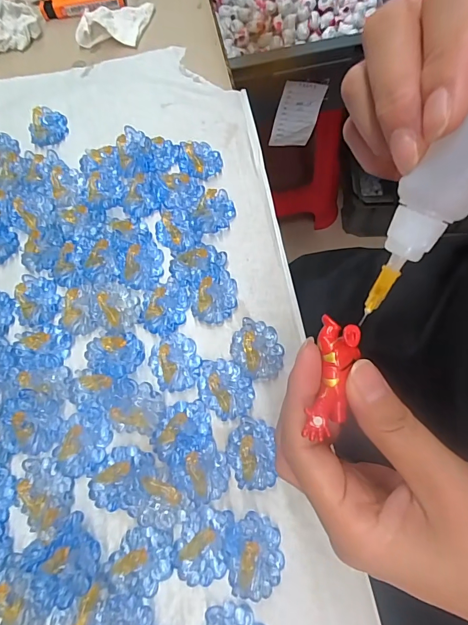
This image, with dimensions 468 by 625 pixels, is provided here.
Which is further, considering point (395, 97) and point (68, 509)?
point (68, 509)

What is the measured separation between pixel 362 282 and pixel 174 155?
0.640 feet

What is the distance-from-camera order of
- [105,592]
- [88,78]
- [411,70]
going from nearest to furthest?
[411,70]
[105,592]
[88,78]

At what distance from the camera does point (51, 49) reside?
35.3 centimetres

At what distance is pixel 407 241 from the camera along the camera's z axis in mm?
127

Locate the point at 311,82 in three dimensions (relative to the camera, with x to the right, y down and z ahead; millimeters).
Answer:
(112, -332, 541)

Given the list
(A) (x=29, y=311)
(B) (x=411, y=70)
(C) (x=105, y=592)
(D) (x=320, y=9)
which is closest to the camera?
(B) (x=411, y=70)

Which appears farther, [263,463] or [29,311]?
[29,311]

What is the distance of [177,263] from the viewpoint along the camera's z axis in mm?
252

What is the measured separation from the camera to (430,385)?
0.254 meters

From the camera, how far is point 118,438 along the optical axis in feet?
0.741

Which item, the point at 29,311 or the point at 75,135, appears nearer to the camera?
the point at 29,311

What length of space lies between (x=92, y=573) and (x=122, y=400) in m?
0.086

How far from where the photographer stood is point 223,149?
293 mm

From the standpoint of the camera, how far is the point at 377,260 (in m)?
0.349

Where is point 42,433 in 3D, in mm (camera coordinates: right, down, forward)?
(-114, 71, 226)

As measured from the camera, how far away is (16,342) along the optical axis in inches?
9.68

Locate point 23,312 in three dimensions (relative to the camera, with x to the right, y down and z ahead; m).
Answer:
(-0.140, 0.000, 0.252)

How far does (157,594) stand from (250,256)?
7.85 inches

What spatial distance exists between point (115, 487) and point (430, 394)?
204mm

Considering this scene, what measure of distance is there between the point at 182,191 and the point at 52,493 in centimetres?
21.1

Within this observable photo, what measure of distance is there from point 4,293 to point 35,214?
0.062 metres

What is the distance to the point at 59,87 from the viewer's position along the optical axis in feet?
1.068
